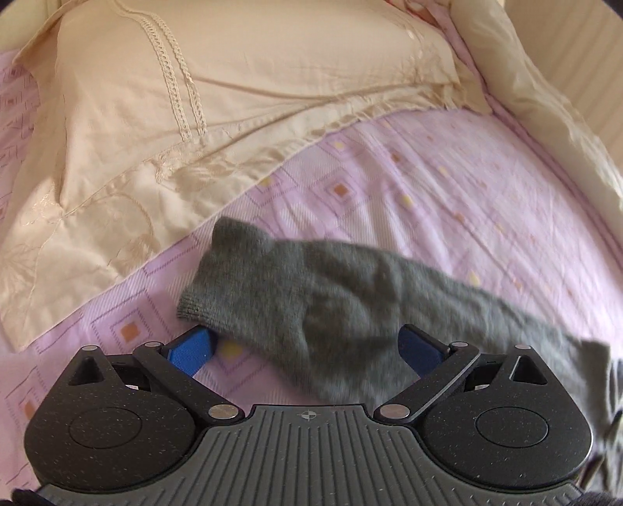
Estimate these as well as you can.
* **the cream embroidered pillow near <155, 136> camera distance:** 16.9 cm
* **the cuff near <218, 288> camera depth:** 14.8 cm
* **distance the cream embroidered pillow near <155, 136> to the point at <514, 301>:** 30.8 cm
